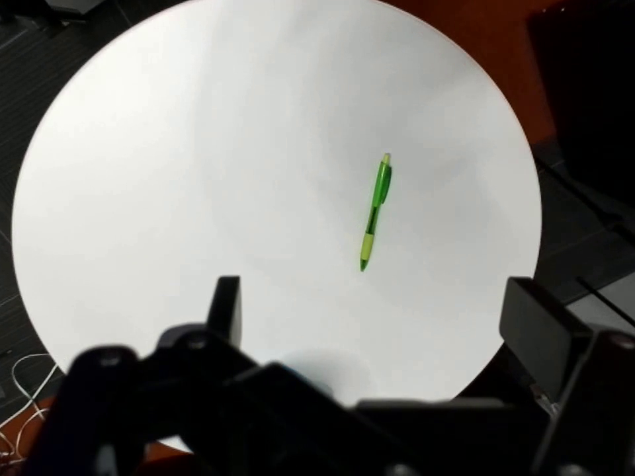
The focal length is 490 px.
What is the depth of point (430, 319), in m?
0.60
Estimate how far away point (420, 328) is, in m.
0.61
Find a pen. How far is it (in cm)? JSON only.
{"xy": [374, 215], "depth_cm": 53.2}
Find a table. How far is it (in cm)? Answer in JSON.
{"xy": [149, 166], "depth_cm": 50.1}
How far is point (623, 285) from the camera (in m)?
1.41
